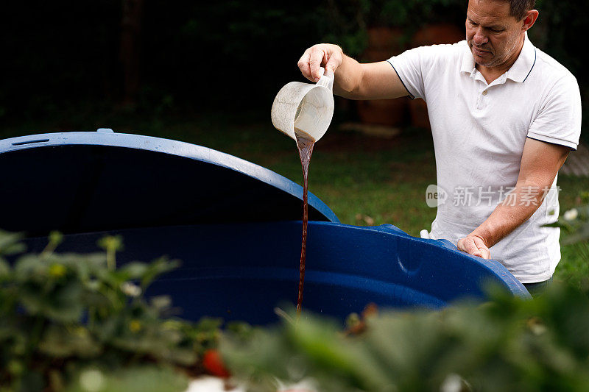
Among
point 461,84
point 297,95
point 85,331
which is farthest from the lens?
point 461,84

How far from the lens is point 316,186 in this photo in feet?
19.6

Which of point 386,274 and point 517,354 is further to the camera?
point 386,274

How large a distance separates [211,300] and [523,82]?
1.18m

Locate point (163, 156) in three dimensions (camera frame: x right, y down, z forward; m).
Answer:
(-0.31, -0.10, 1.50)

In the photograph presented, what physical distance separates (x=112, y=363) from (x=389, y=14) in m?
6.62

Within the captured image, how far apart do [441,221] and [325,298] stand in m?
0.51

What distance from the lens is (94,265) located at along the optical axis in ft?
2.10

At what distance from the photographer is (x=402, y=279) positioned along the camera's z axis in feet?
5.66

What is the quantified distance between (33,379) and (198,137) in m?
7.71

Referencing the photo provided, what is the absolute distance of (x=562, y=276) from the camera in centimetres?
294

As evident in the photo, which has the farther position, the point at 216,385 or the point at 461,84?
the point at 461,84

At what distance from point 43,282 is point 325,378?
310 mm

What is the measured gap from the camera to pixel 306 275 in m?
1.92

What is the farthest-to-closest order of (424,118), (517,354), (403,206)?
(424,118) > (403,206) > (517,354)

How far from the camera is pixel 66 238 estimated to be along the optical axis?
1822 millimetres

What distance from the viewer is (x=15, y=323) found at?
0.63m

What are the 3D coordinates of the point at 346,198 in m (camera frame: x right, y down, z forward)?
(0.45, 0.02, 5.36)

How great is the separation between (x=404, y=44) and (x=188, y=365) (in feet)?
23.9

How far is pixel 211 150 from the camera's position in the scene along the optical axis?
1.50 meters

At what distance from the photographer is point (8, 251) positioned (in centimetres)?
67

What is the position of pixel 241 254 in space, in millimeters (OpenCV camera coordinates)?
(-166, 181, 1945)

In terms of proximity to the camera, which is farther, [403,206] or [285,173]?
[285,173]
